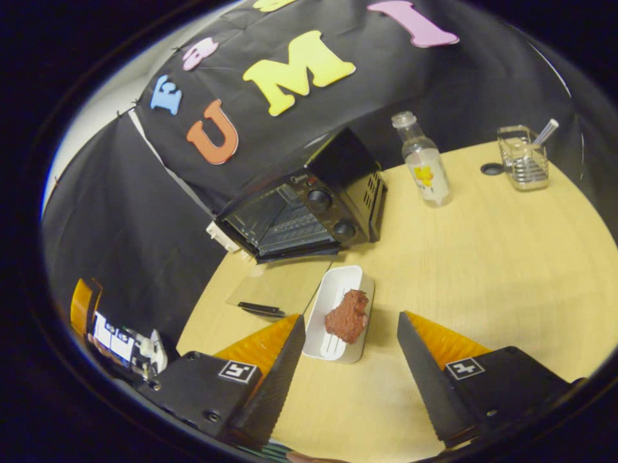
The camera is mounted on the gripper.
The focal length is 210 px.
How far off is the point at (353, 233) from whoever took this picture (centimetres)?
32.9 centimetres

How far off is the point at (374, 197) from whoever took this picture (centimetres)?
38.5 centimetres

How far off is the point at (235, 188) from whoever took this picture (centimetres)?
91.7 centimetres

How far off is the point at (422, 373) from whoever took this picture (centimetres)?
6.9 centimetres

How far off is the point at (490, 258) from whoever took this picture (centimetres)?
18.5 centimetres

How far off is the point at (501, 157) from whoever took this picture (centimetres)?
23.2 centimetres

